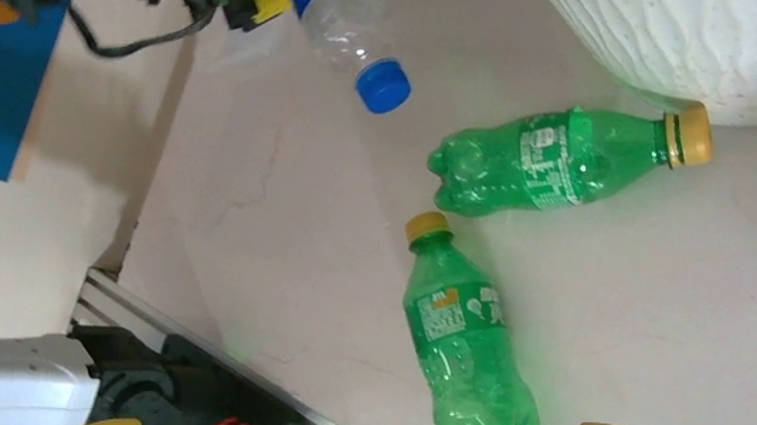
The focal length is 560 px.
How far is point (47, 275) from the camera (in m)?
0.689
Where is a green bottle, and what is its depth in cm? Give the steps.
Pixel: (560, 162)
Edges: (441, 181), (710, 132)
Apparent size = √((710 - 441)² + (181 - 132)²) = 273 px
Physical size ≈ 15.7 cm
Distance = focal length · physical size / apparent size = 560 · 15.7 / 273 = 32.2 cm
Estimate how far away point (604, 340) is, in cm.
33.7
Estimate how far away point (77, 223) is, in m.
0.702
